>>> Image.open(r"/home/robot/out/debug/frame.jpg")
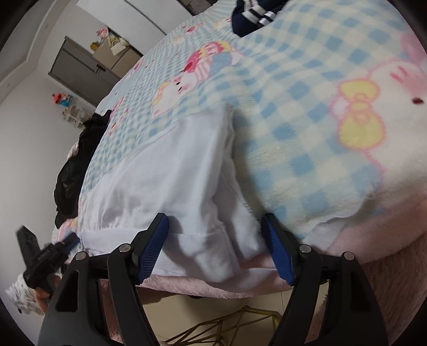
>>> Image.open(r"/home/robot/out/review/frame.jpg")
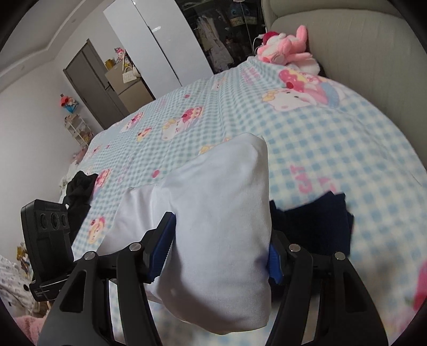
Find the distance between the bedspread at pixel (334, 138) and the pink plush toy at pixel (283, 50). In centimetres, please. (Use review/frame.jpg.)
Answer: My estimate is 38.3cm.
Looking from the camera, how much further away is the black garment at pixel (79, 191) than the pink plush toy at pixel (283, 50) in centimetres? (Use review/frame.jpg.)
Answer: My estimate is 19.4cm.
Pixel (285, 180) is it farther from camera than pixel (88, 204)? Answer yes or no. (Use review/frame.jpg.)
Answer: No.
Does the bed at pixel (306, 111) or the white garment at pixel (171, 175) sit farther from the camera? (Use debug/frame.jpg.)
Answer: It would be the white garment.
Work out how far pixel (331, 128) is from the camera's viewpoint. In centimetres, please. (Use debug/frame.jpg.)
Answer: Somewhere near 7.4cm.
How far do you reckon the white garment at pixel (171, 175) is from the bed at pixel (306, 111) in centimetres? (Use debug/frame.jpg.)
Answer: It comes to 10.7cm.
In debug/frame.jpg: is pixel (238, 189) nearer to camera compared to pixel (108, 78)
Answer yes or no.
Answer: Yes.
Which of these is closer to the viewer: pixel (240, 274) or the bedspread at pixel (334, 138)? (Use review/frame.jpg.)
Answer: Pixel (240, 274) is the nearer one.
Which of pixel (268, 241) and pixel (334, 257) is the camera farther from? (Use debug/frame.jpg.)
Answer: Probably pixel (268, 241).
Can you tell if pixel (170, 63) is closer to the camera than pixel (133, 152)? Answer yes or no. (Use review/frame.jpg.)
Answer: No.
